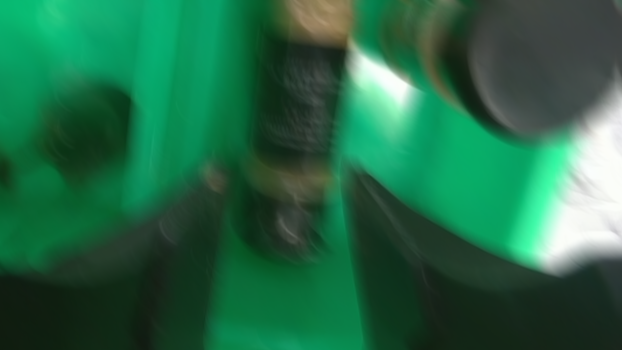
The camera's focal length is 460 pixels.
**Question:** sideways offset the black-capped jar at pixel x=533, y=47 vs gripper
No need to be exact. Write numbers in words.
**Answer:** six centimetres right

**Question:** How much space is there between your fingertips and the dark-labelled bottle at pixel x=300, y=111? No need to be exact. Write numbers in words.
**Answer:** three centimetres

